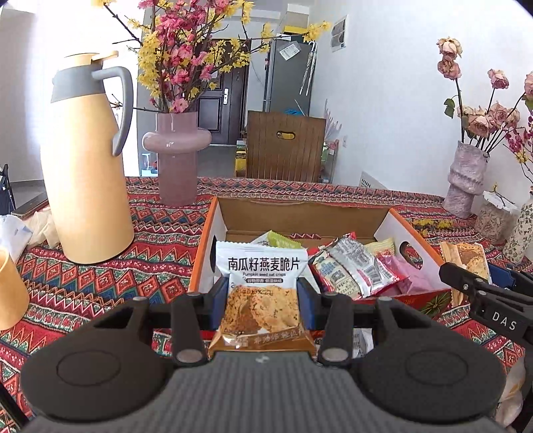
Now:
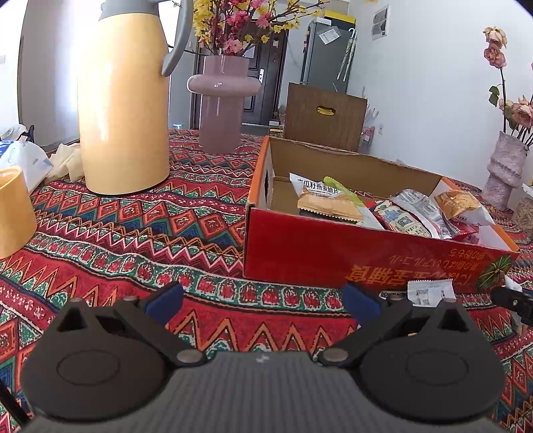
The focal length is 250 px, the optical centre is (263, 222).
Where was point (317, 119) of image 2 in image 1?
[278, 143]
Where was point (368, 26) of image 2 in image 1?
[327, 38]
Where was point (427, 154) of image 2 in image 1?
[390, 164]
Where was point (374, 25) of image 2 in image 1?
[333, 37]
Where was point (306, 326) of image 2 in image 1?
hidden
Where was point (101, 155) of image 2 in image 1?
[72, 231]
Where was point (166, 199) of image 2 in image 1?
[133, 266]
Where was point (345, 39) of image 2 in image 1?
[306, 53]
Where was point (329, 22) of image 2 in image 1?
[288, 37]
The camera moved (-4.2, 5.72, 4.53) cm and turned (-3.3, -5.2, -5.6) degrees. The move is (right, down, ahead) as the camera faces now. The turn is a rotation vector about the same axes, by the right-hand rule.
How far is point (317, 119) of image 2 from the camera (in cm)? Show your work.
Same point in image 1: (278, 143)
Lens distortion: too large to triangulate
Estimated depth ≈ 111.5 cm
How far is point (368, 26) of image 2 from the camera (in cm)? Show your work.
Same point in image 1: (327, 38)
Lens distortion: too large to triangulate
Estimated depth ≈ 184.2 cm
